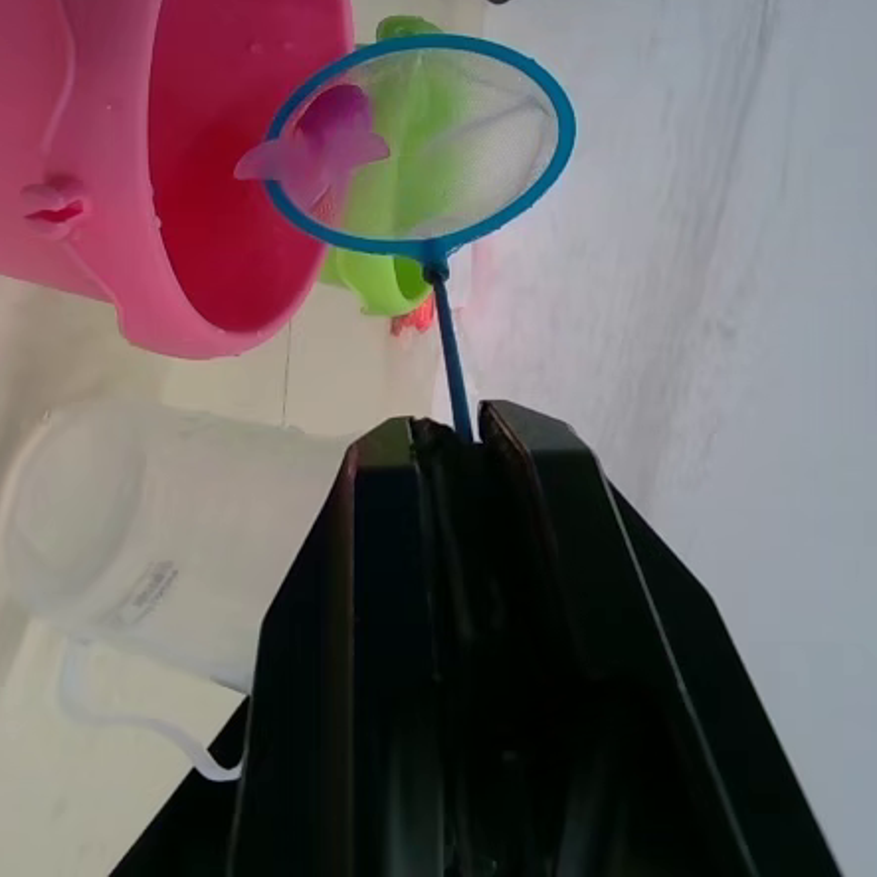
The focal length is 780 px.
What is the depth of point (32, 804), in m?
0.28
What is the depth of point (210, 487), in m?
0.23
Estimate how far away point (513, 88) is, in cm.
18.4
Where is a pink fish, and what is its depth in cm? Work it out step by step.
Location: (317, 139)
Edges: (293, 124), (345, 184)
Apparent size = sqrt((345 - 293)^2 + (184 - 124)^2) = 79 px
Real size: about 1.7 cm
Distance = focal length * real size / apparent size = 780 * 1.7 / 79 = 16.8 cm
